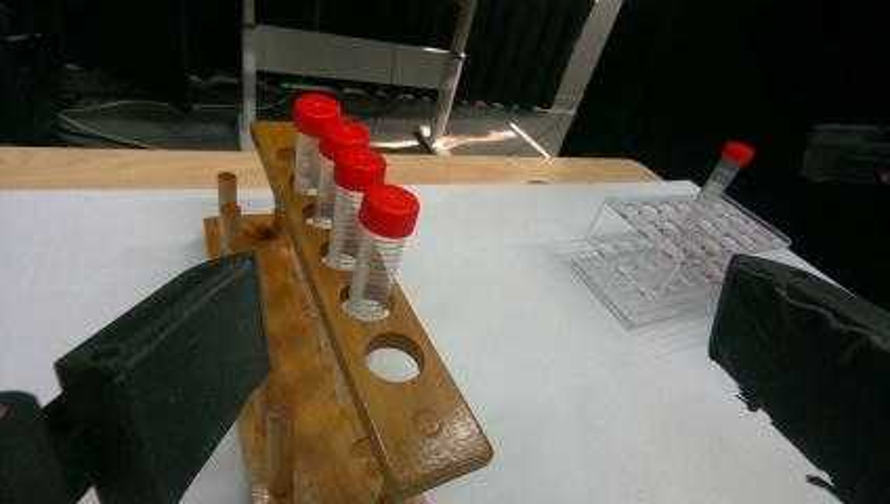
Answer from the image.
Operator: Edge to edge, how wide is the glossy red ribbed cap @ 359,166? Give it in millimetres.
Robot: 19 millimetres
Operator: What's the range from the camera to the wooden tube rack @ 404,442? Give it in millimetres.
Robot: 144 millimetres
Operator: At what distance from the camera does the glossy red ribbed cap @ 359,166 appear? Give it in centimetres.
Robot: 17.7 centimetres
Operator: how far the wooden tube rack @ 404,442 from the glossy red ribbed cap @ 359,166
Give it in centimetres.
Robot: 10.1 centimetres
